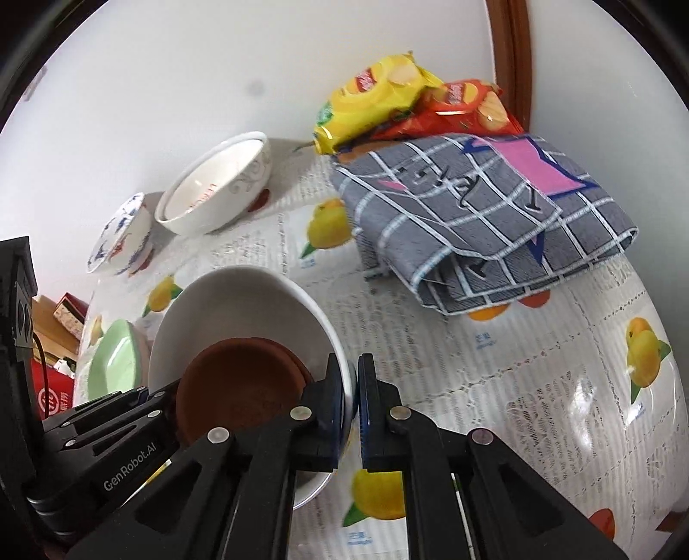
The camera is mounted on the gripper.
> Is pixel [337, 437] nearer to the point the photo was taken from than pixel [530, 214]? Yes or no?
yes
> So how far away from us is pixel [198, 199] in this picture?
approx. 37cm
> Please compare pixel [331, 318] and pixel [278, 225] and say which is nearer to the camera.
pixel [331, 318]
